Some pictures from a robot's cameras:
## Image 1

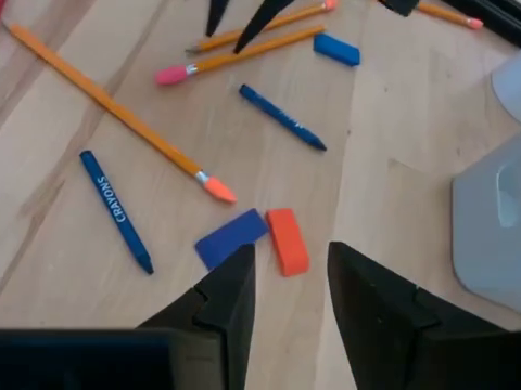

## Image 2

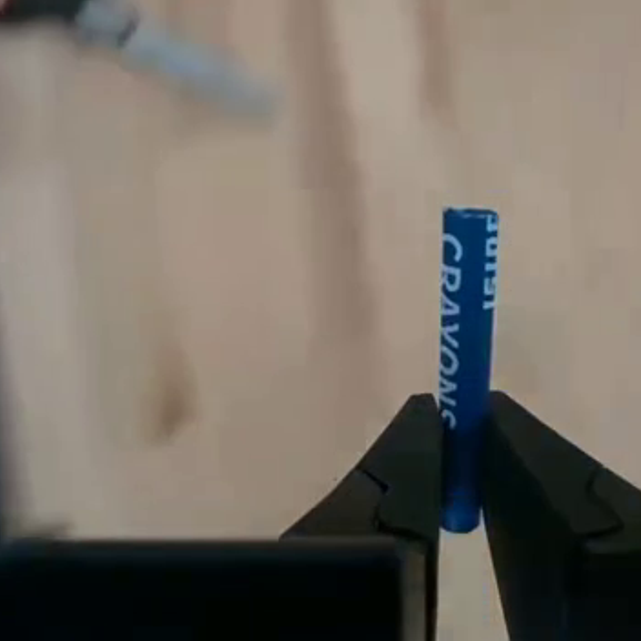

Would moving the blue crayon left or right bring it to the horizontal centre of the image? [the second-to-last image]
right
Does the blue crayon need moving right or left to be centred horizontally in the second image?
left
